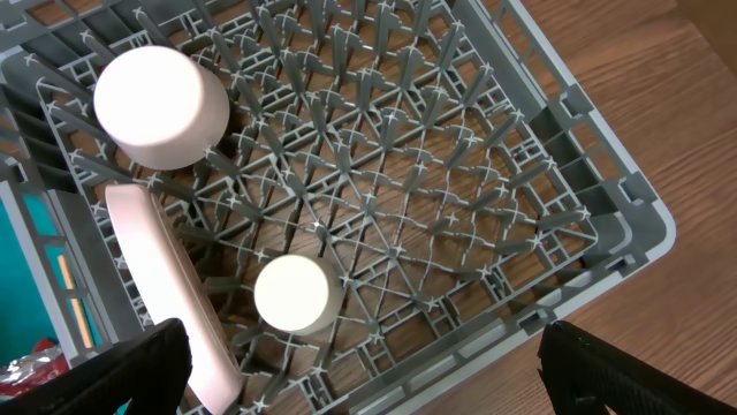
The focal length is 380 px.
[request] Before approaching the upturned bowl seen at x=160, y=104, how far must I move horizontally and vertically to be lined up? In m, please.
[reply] Left by 0.186 meters / up by 0.016 meters
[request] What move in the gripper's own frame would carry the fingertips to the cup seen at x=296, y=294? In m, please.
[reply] Left by 0.054 meters / down by 0.110 meters / forward by 0.161 meters
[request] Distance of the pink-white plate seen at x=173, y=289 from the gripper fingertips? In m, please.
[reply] 0.163 meters
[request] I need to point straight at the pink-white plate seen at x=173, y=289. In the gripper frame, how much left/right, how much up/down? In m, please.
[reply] Left by 0.111 meters / down by 0.062 meters
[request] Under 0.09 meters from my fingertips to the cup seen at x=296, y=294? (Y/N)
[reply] N
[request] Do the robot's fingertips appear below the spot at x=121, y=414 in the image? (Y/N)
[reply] N
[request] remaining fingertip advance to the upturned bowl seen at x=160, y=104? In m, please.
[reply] 0.268 meters
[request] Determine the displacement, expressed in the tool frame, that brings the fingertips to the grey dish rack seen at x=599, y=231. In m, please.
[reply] Right by 0.243 meters / down by 0.114 meters / forward by 0.273 meters
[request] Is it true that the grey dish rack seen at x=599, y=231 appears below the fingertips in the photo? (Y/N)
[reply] N
